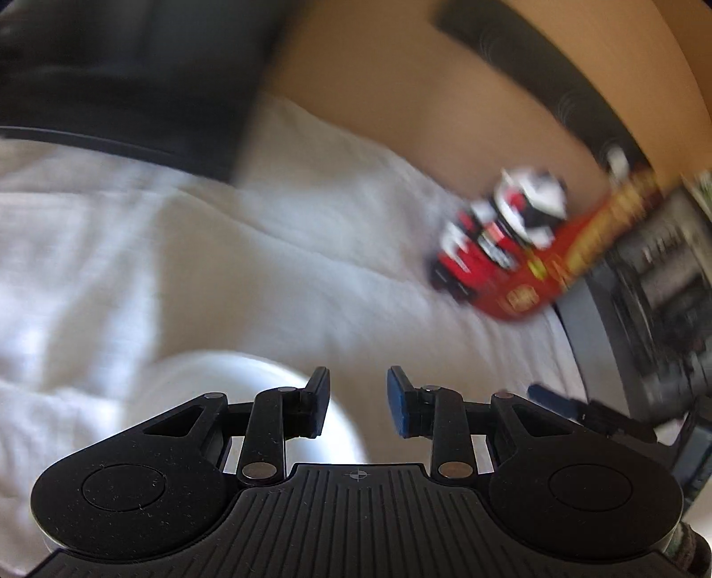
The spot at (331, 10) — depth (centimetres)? The camera is 28.2 cm from the spot at (331, 10).
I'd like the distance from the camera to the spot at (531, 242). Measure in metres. Close to 0.392 m.
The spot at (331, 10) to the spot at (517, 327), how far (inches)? Approximately 22.3 in.
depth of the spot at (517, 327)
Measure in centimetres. Its depth is about 54.8 cm.
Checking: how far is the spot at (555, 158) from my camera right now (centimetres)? Around 42.9 cm.
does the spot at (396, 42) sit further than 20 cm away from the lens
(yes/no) yes
